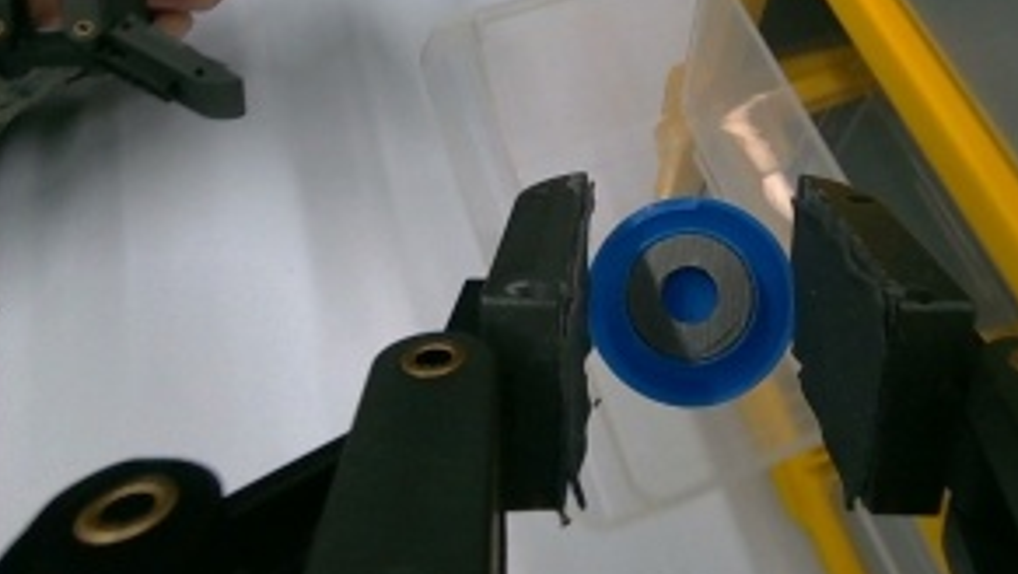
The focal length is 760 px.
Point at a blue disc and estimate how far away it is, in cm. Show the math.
Position in the image: (680, 379)
Endpoints: (690, 201), (690, 404)
Size in the image = 404 - 201 = 203 px
Actual size ~ 2.3 cm
Distance from the camera = focal length * actual size / size in the image = 760 * 2.3 / 203 = 8.6 cm
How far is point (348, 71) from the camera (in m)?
0.408
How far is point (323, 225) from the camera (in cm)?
36.7
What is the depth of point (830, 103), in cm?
27.8
